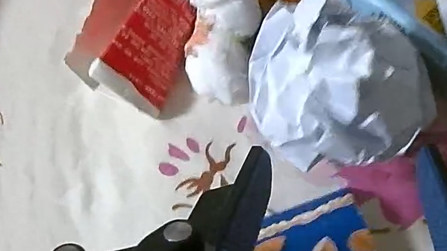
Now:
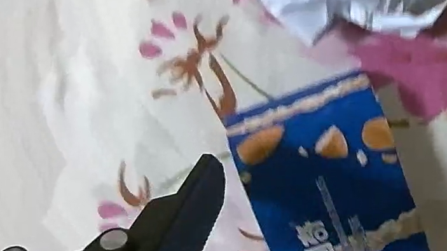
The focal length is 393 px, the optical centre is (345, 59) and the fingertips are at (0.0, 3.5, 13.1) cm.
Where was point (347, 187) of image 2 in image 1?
out of view
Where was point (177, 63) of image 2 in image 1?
[192, 181]
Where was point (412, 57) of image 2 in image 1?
[391, 174]
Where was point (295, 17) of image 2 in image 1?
[292, 149]
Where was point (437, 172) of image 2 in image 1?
out of view
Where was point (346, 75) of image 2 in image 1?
[336, 195]
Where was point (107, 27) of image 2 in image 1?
[128, 146]
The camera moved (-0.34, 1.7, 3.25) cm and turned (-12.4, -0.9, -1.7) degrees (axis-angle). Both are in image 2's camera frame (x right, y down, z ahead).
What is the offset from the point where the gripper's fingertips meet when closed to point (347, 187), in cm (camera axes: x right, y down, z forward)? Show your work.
In image 1: out of view, so can't triangulate
Depth by eye ≈ 12.7 cm
Right of the camera ≈ 0.1 cm
Down from the camera ≈ 4.3 cm
From the fingertips = (right, down, depth) - fingertips = (0.1, 4.3, 12.7) - (0.0, 3.5, 13.1) = (0.1, 0.8, -0.4) cm
Would closing now pinch that exact spot? yes
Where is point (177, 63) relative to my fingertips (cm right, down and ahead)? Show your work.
In image 1: (192, 181)
Lens distortion: too large to triangulate
Depth by eye ≈ 15.4 cm
Right of the camera ≈ -7.0 cm
Down from the camera ≈ 0.1 cm
From the fingertips = (right, down, depth) - fingertips = (-7.0, 0.1, 15.4) - (0.0, 3.5, 13.1) = (-7.0, -3.4, 2.3) cm
Would closing now pinch that exact spot? no
